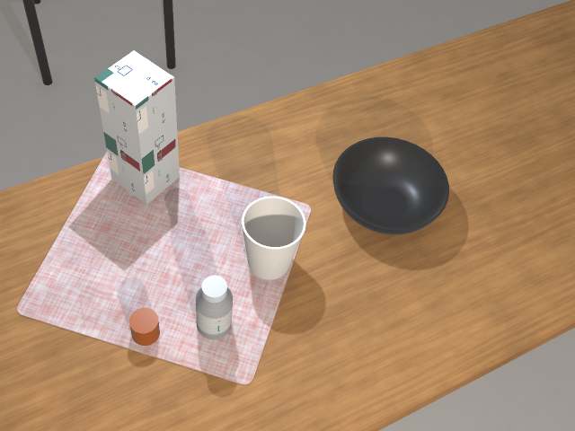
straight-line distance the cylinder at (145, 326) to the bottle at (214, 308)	9.3cm
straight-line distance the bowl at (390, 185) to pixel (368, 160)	4.9cm
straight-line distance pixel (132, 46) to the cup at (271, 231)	159.7cm
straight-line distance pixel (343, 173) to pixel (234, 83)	135.6cm
